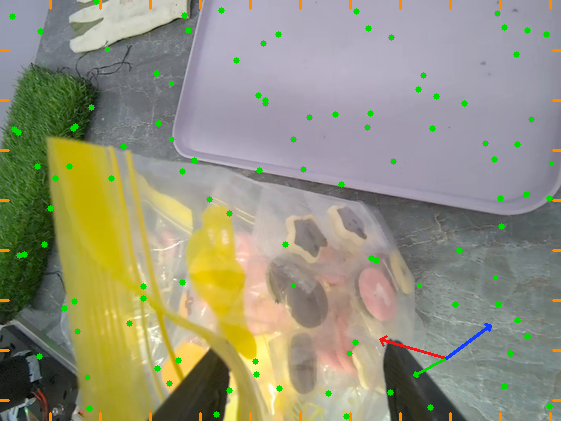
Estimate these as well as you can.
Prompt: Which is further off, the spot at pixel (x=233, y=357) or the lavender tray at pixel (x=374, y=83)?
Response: lavender tray at pixel (x=374, y=83)

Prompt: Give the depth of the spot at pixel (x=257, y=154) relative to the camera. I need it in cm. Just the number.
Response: 29.3

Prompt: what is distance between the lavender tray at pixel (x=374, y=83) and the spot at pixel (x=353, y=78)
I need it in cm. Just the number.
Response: 2.1

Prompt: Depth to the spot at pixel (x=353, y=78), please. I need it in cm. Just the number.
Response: 25.3

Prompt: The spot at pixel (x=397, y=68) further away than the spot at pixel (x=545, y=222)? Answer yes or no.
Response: yes

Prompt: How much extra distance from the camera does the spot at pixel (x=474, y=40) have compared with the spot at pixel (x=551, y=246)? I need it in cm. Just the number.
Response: 3.3

